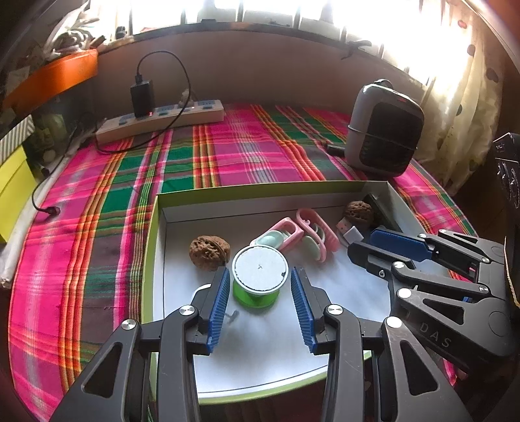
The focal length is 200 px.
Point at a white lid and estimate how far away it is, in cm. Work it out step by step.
Position in the image: (260, 270)
Opposite edges: (240, 250), (280, 287)
Apparent size = √((280 - 240)² + (287 - 250)²) = 54 px
True size ≈ 3.3 cm
Distance = focal length × true size / apparent size = 200 × 3.3 / 54 = 12.2 cm
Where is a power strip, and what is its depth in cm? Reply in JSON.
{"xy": [210, 110], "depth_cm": 31.3}
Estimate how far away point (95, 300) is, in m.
0.113
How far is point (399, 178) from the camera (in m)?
0.281
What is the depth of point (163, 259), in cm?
14.4
